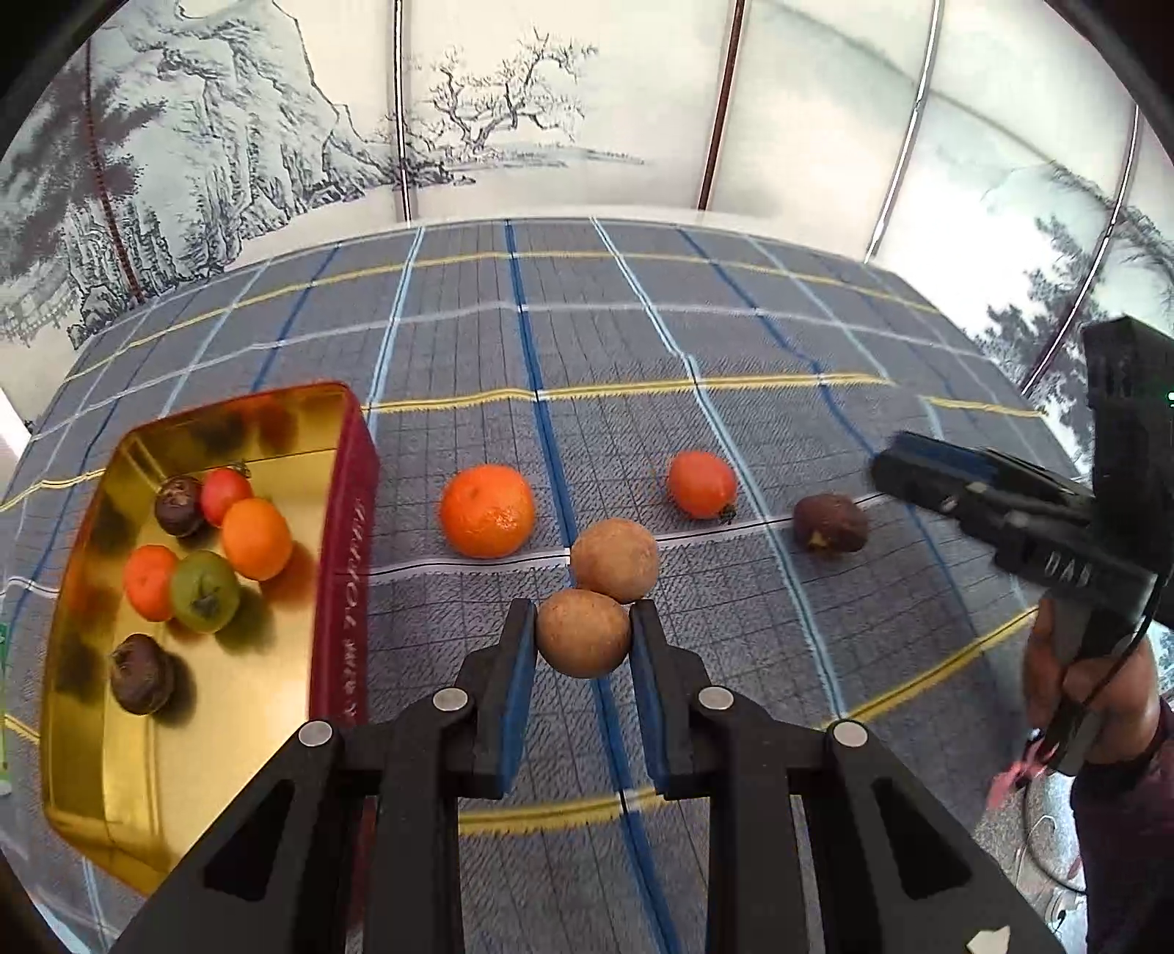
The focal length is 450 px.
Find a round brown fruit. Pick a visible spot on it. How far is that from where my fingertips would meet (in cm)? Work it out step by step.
Where the fingertips would meet: pixel (583, 616), depth ≈ 13.1 cm
Round brown fruit: pixel (585, 633), depth ≈ 10.5 cm
Ahead = object depth - fingertip depth = 10.5 - 13.1 = -2.6 cm
Right of the fingertips ≈ 0.1 cm
Down from the fingertips ≈ -0.3 cm
Total distance = sqrt(ahead^2 + right^2 + down^2) = sqrt((-2.6)^2 + 0.1^2 + (-0.3)^2) = 2.6 cm
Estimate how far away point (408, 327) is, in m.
0.307
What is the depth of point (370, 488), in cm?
20.6
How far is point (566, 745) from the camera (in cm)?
15.0
